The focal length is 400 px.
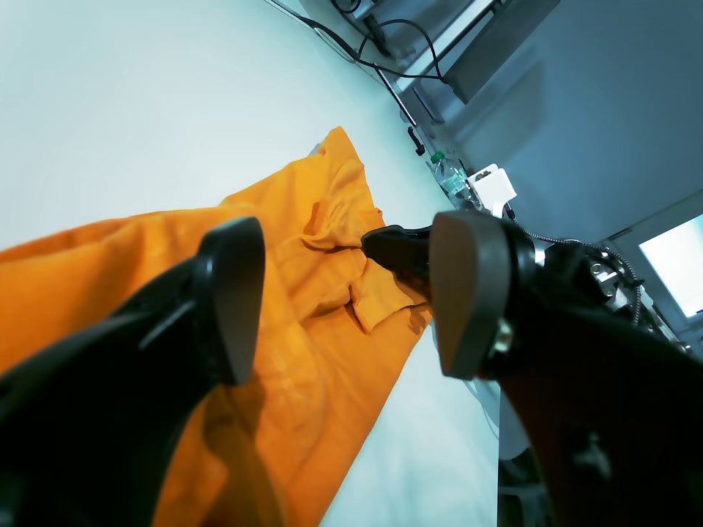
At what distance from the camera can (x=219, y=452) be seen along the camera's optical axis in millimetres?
162

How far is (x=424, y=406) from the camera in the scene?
1.024ft

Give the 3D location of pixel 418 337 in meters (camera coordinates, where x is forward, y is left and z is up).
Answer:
(0.347, -0.059, -0.065)

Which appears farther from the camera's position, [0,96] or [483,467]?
[483,467]

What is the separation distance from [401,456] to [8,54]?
0.312 meters

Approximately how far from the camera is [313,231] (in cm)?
29.8

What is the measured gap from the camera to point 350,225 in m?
0.347

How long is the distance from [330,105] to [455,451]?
478mm

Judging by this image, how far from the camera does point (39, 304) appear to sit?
0.141 m

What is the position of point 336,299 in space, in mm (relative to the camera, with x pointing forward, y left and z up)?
(272, 10, -25)

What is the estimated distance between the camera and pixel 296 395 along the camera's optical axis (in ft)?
0.656

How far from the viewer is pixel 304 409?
0.200 meters

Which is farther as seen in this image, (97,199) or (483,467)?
(483,467)

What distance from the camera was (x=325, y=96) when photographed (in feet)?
1.914

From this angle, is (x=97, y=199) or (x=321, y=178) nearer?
(x=97, y=199)

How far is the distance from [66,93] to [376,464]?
0.269m

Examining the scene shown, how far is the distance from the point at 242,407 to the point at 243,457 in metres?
0.021

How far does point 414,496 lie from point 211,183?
9.40 inches

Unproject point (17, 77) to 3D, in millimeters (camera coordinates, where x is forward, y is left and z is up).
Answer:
(195, 163, 91)

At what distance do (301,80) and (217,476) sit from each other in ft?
1.663

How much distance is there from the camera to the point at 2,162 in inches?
6.55
